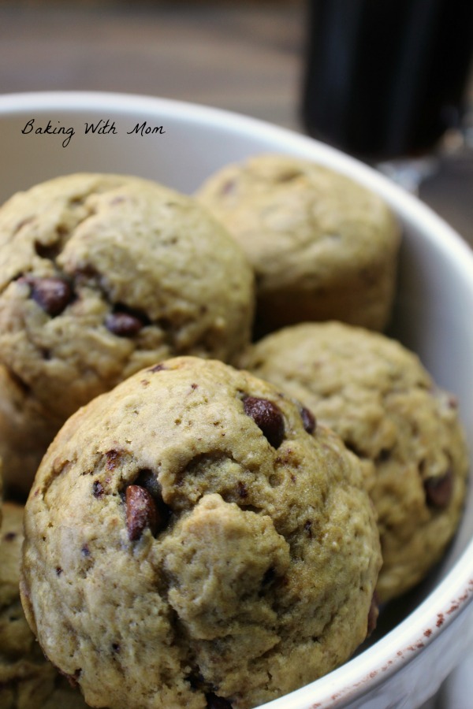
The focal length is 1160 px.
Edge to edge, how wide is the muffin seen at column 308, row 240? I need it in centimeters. 6.1 cm
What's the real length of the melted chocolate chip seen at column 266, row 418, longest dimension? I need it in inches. 0.4 in
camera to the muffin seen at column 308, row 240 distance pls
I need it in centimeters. 31.2 cm
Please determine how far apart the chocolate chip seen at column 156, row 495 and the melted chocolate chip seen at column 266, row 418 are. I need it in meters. 0.028 m
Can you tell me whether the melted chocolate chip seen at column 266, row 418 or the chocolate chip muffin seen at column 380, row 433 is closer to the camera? the melted chocolate chip
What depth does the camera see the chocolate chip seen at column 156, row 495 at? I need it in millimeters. 224 mm
